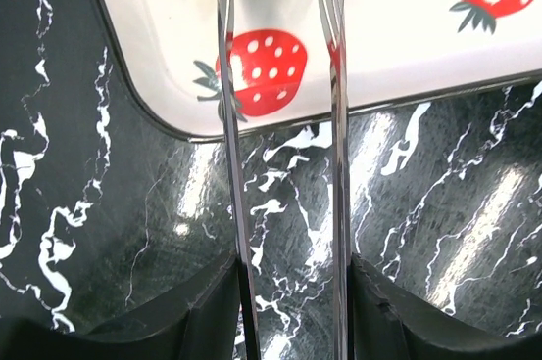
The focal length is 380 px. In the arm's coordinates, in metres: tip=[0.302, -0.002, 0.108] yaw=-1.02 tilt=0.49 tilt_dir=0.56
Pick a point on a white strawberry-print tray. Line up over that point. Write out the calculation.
White strawberry-print tray: at (430, 35)
Spot straight below the gripper: (298, 185)
Error right in the picture ≈ 0.070 m
Error up in the picture ≈ 0.087 m
Picture right, in the arm's axes = (cos(yaw), sin(yaw)) = (cos(-1.02), sin(-1.02)) = (0.523, -0.852)
Picture up, in the arm's axes = (-sin(yaw), cos(yaw)) = (0.852, 0.523)
Move = error right × picture right + error up × picture up = 0.070 × (0.523, -0.852) + 0.087 × (0.852, 0.523) = (0.111, -0.014) m
Goal = tip + move = (0.302, -0.002) + (0.111, -0.014) = (0.413, -0.016) m
Length of the move = √(0.111² + (-0.014)²) = 0.112 m
Already lined up (within 0.02 m)? 0.112 ≥ 0.02, so no
